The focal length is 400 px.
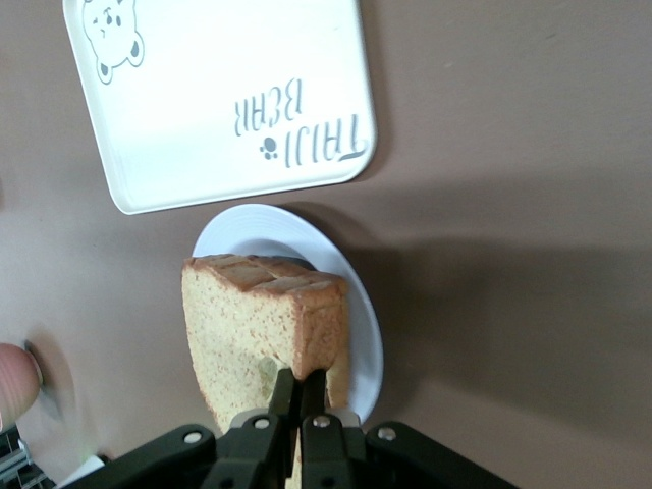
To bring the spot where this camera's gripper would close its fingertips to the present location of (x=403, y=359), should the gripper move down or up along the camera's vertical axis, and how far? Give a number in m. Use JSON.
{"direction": "down", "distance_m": 0.031}

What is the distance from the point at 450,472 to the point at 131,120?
0.481 m

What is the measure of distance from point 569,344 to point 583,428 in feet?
0.187

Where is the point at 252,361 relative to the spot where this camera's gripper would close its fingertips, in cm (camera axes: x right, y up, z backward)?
(-2.4, 0.7, -1.5)

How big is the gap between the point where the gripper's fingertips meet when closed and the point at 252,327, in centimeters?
3.5

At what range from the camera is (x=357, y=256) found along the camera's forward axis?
318 mm

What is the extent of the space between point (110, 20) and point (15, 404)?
886mm

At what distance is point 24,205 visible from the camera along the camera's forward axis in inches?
27.96

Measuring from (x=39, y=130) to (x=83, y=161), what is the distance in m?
0.132

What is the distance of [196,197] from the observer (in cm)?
41.3

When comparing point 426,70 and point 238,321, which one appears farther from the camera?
point 426,70

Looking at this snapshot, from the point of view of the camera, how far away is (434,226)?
0.901ft

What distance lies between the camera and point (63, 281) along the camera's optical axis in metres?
0.693

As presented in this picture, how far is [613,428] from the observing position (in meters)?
0.239

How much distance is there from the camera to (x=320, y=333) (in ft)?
0.515

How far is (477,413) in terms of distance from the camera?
0.290 metres

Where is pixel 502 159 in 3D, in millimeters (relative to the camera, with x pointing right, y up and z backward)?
(106, 53, -239)

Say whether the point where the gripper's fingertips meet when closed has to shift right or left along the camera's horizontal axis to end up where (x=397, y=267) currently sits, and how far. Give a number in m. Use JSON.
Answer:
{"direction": "right", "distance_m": 0.063}

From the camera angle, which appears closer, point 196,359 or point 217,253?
point 196,359

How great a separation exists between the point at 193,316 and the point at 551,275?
0.697ft

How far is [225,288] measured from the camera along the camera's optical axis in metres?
0.187

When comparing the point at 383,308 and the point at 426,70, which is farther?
the point at 383,308

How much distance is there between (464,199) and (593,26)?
4.35 inches

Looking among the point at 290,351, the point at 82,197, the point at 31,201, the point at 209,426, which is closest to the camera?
the point at 290,351

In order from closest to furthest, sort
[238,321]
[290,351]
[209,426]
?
[290,351] → [238,321] → [209,426]

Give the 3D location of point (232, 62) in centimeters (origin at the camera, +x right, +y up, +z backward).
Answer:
(-8.3, 16.0, -34.1)

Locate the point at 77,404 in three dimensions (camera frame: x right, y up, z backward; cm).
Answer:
(-52.2, -33.2, -81.4)
